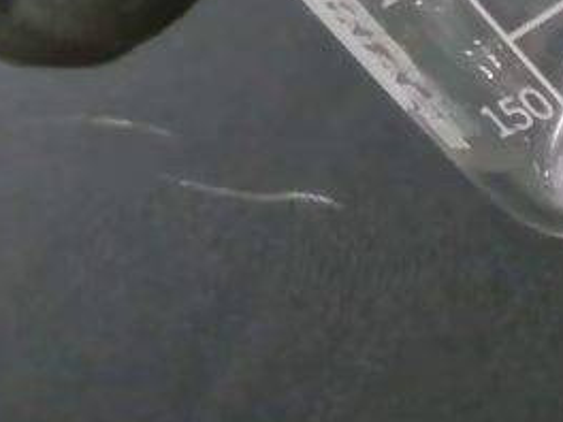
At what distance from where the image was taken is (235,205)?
0.941ft

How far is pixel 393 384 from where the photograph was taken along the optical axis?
0.714ft

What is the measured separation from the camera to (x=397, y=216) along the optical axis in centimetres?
24.9

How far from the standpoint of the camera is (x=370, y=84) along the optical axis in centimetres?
28.7

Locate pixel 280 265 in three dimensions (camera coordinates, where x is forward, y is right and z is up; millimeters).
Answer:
(261, 0, -11)

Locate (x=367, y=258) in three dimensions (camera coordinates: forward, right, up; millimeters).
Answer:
(245, 16, -9)

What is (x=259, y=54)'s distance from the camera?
12.96 inches

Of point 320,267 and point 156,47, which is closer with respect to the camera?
point 320,267

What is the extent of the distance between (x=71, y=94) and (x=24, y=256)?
6.9cm

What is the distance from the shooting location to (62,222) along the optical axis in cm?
33.1

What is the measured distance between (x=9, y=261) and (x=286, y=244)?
99mm

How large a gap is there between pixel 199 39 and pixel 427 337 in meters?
0.159

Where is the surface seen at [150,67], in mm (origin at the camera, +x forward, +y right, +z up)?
(362, -36, 40)

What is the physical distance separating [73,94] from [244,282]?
5.38 inches

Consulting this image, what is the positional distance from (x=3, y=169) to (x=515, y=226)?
0.192 m

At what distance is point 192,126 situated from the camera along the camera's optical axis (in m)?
0.324

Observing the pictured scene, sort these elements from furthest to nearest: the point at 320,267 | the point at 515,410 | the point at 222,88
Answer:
the point at 222,88, the point at 320,267, the point at 515,410

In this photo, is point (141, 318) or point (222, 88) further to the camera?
point (222, 88)

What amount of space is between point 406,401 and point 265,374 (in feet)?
0.117

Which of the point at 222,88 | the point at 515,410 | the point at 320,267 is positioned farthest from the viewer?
the point at 222,88

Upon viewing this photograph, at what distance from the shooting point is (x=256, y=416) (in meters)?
0.233

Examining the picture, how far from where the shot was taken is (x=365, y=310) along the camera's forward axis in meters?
0.235
